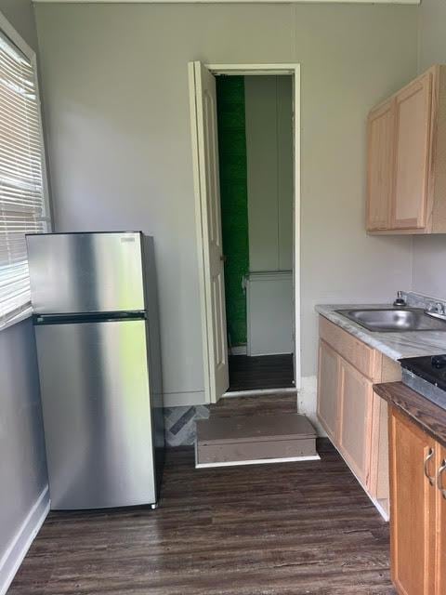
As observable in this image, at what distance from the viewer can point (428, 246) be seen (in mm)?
2631

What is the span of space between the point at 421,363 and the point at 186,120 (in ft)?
6.78

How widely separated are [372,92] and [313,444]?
2.36m

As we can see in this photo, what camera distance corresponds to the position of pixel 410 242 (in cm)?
284

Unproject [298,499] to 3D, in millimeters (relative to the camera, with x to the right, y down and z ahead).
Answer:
(423, 1128, 2254)

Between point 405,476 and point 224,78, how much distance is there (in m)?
3.65

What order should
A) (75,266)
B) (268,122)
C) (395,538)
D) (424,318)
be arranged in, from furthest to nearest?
(268,122), (424,318), (75,266), (395,538)

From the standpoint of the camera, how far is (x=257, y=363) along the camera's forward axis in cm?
369

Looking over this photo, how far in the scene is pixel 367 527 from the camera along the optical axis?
2018mm

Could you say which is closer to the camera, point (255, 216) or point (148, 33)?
point (148, 33)

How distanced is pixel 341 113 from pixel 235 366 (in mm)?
2173

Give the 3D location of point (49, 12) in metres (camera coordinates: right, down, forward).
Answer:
(-1.06, -1.75, 2.48)

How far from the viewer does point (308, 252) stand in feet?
9.25

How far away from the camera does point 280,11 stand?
2578mm

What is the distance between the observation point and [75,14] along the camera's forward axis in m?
2.50

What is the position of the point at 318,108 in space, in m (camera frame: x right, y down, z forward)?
(0.64, -1.26, 2.70)

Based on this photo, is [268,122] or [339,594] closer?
[339,594]

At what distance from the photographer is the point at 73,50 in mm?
2525

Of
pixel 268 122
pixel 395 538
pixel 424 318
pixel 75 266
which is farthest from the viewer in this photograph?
pixel 268 122

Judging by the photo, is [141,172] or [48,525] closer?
[48,525]

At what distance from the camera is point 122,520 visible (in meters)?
2.16

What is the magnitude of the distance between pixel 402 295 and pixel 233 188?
76.2 inches

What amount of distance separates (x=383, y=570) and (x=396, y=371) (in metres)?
0.86
